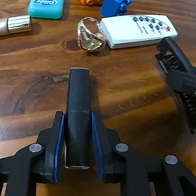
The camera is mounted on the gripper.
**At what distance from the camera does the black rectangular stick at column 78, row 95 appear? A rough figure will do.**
Looks like 12cm.

